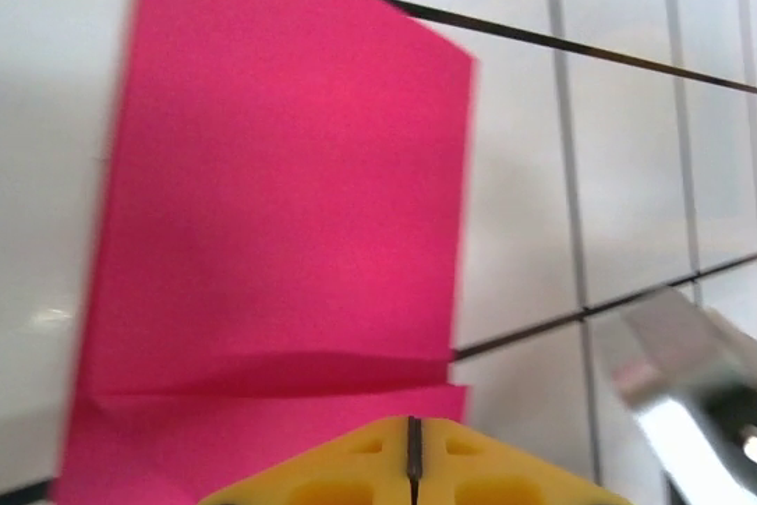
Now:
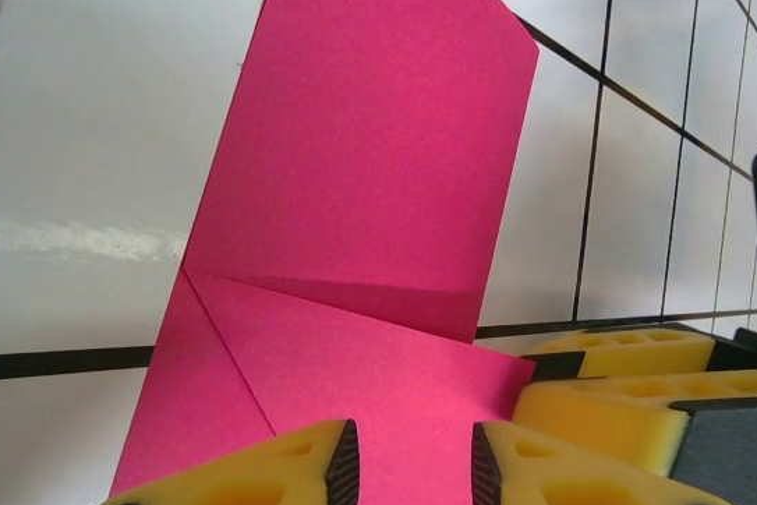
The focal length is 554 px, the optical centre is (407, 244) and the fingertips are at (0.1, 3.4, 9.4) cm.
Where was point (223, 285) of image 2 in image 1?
[133, 401]
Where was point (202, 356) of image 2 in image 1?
[122, 478]
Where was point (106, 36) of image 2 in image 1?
out of view
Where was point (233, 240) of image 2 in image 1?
[135, 348]
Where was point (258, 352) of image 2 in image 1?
[190, 455]
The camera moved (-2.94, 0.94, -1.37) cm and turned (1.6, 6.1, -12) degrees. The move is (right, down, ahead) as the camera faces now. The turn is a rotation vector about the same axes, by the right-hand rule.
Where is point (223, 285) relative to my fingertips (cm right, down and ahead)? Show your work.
Match in image 1: (133, 401)
Lens distortion: small
Without the rotation = (133, 401) rotated by (-1.6, -6.1, 12) degrees = (22, 357)
Parallax in x = 22 − 223 = -201 px
Pixels from centre = 22 − 407 = -385 px
Depth = (focal length × move right − pixels from centre × move ahead) / parallax = (554 × (-2.94) − (-385) × (-1.37)) / (-201) = (-1628.76 − 527.45) / (-201) = -2156.21 / (-201) = 10.7 cm
Right of the camera = (x − centre x) × depth / focal length = (223 − 407) × 10.7 / 554 = -3.6 cm
Down from the camera = (y − centre y) × depth / focal length = (285 − 244) × 10.7 / 554 = 0.8 cm
Offset = (right, down, depth) − fingertips = (-3.6, 0.8, 10.7) − (0.1, 3.4, 9.4) = (-3.7, -2.6, 1.3) cm
Between the fingers? no
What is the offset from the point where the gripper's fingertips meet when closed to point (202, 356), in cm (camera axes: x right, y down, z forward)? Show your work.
Match in image 1: (122, 478)
Lens distortion: small
Without the rotation = (122, 478) rotated by (-1.6, -6.1, 12) degrees = (-10, 437)
Parallax in x = -10 − 202 = -212 px
Pixels from centre = -10 − 407 = -417 px
Depth = (focal length × move right − pixels from centre × move ahead) / parallax = (554 × (-2.94) − (-417) × (-1.37)) / (-212) = (-1628.76 − 571.29) / (-212) = -2200.05 / (-212) = 10.4 cm
Right of the camera = (x − centre x) × depth / focal length = (202 − 407) × 10.4 / 554 = -3.8 cm
Down from the camera = (y − centre y) × depth / focal length = (356 − 244) × 10.4 / 554 = 2.1 cm
Offset = (right, down, depth) − fingertips = (-3.8, 2.1, 10.4) − (0.1, 3.4, 9.4) = (-3.9, -1.3, 1.0) cm
Between the fingers? maybe
